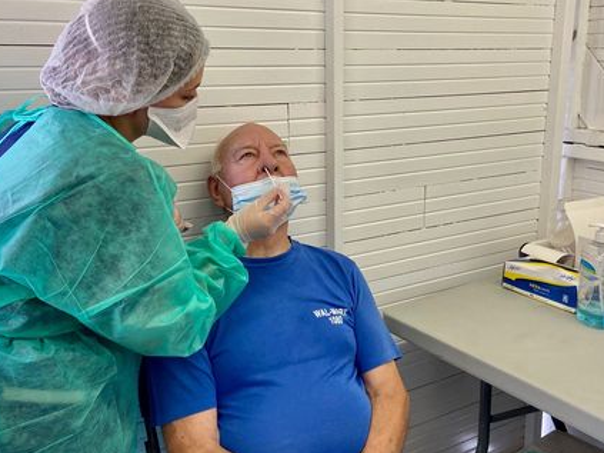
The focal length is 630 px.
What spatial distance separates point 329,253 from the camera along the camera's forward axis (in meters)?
1.66

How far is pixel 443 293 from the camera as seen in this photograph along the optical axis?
6.65 ft

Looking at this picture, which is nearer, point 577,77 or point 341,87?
point 341,87

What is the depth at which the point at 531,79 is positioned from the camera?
2137 millimetres

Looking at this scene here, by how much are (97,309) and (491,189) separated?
4.96 feet

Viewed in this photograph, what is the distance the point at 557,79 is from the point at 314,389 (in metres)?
1.42

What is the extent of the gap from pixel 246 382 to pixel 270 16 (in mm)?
914

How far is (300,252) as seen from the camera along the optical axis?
160 cm

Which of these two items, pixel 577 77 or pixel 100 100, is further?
pixel 577 77

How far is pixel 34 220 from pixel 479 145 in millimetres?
1493

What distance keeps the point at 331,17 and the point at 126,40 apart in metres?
0.74

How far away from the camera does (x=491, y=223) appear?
2.18 metres

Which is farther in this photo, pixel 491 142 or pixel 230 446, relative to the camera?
pixel 491 142

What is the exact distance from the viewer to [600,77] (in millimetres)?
2180

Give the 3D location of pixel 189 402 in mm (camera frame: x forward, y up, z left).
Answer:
(1363, -375, 239)

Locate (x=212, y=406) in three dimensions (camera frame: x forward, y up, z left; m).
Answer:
(1.39, -0.39, 0.19)

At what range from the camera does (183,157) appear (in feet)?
5.24

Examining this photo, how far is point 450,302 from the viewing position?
194 cm

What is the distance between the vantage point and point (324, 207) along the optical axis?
1.82 m

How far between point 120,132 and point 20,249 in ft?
1.04

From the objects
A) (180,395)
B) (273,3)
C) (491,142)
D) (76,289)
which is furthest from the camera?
(491,142)

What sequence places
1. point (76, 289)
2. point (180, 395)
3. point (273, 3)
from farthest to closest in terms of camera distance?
point (273, 3) > point (180, 395) > point (76, 289)

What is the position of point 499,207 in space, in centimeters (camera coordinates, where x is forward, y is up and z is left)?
(218, 7, -70)
